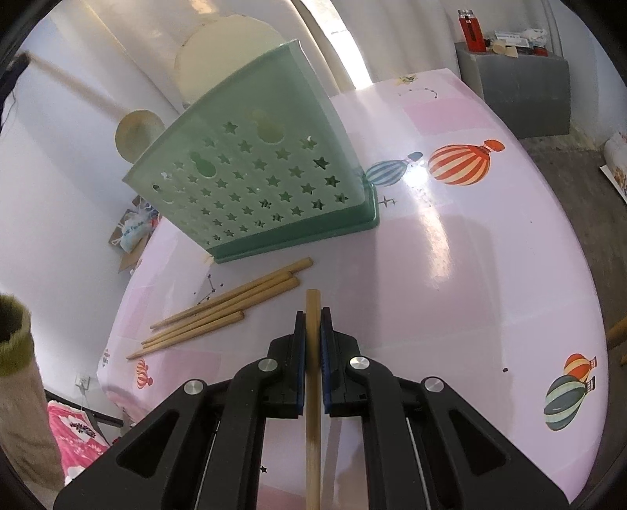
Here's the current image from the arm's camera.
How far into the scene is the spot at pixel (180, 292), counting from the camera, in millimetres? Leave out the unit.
269

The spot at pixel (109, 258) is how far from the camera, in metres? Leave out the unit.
1.053

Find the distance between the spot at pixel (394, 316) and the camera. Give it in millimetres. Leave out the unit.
135

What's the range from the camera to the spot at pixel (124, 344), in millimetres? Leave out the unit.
282

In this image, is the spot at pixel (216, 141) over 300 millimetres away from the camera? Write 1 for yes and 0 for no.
0

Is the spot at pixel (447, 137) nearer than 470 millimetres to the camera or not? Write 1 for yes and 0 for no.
1

